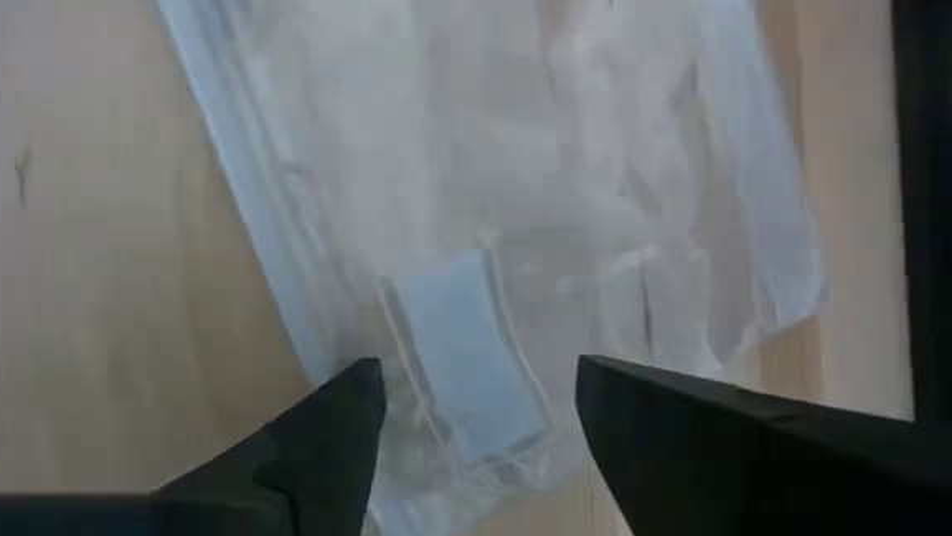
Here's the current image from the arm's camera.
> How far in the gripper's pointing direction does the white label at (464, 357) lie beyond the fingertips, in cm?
around 1.1 centimeters
